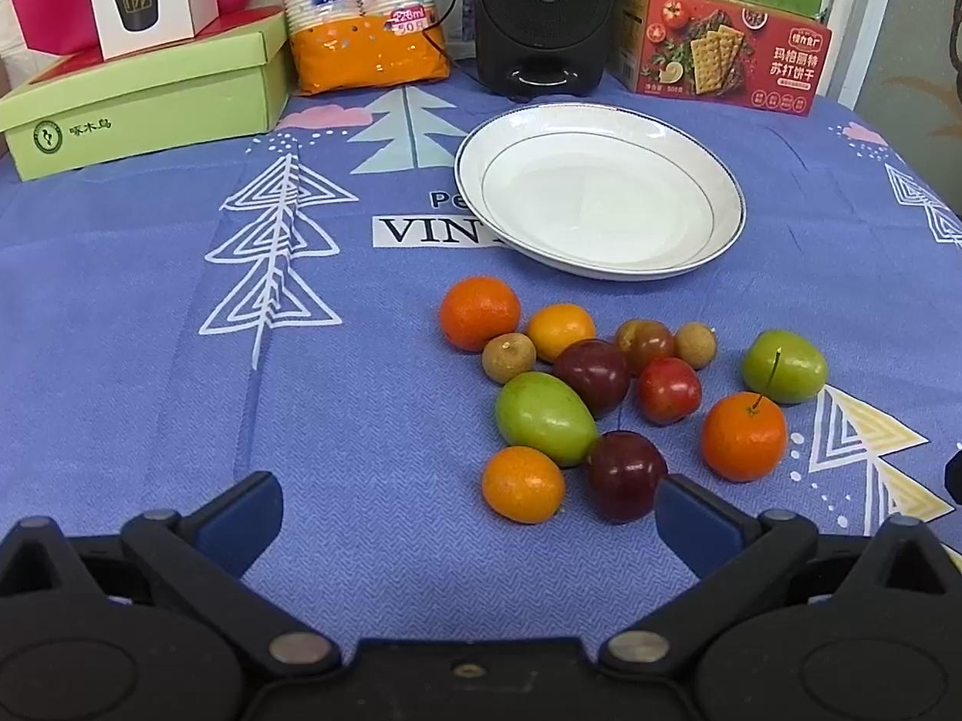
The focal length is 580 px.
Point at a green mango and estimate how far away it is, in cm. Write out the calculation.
Pixel: (545, 419)
Edge pixels: (534, 451), (562, 381)
Span in pixels = √((562 − 534)² + (451 − 381)²) = 75 px
True span ≈ 3.2 cm
Depth = focal length × true span / span in pixels = 580 × 3.2 / 75 = 24.7 cm
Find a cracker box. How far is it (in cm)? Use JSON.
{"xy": [726, 48], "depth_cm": 46.7}
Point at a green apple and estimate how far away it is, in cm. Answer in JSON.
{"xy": [784, 365], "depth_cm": 25.4}
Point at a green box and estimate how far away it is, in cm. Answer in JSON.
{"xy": [147, 106], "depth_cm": 40.2}
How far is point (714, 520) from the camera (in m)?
0.103
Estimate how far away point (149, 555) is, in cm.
7.6
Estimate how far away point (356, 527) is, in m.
0.221
